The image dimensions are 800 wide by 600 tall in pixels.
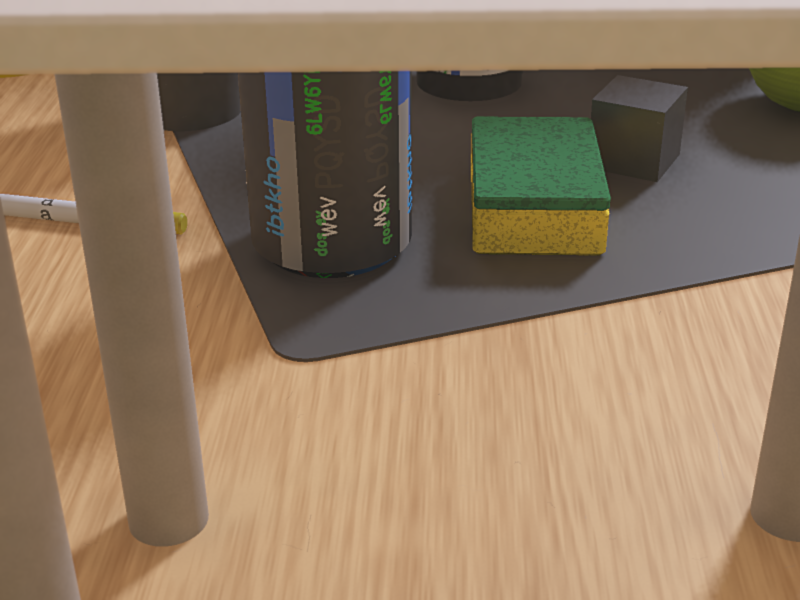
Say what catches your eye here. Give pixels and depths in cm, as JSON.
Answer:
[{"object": "sponge", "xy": [538, 187], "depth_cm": 52.2}, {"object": "block", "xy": [639, 126], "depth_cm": 58.0}]

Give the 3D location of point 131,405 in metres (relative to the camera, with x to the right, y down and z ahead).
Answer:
(-0.077, 0.030, 0.350)

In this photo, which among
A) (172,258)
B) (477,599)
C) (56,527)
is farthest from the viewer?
(477,599)

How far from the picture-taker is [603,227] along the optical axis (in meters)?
0.52

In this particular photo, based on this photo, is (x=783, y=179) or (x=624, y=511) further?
(x=783, y=179)

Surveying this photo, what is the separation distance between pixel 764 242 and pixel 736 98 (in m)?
0.17

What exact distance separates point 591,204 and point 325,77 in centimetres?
12.8

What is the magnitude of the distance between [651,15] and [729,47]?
0.45 inches

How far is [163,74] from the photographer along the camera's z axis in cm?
62.6

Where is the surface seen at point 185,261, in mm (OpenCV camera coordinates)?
(-93, -17, 531)

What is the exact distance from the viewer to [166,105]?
0.64 meters

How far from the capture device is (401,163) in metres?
0.50

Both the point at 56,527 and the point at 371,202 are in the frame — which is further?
the point at 371,202

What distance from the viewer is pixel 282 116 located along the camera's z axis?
1.552 ft

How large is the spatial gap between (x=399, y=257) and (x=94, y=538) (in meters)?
0.20

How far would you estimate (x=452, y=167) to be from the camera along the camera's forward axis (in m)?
0.60

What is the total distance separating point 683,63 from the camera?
0.16 metres

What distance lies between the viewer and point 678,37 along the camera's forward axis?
159 mm
